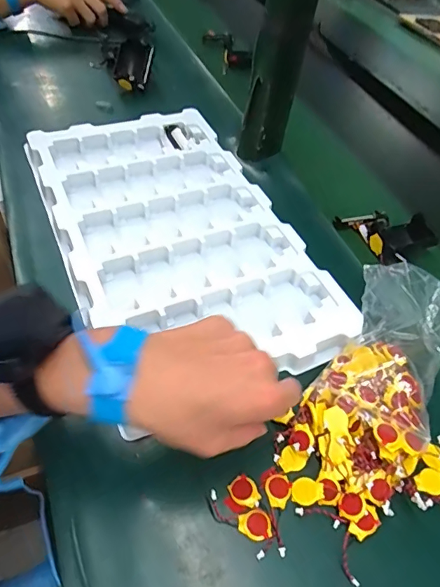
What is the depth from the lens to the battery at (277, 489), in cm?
33.3
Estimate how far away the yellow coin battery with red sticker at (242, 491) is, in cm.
33.0
